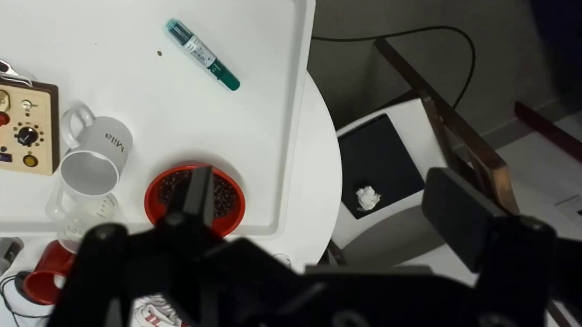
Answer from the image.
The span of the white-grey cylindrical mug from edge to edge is 3.3 inches.
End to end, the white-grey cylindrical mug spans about 4.7 inches.
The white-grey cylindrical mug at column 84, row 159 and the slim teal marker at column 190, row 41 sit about 9.4 inches from each other.
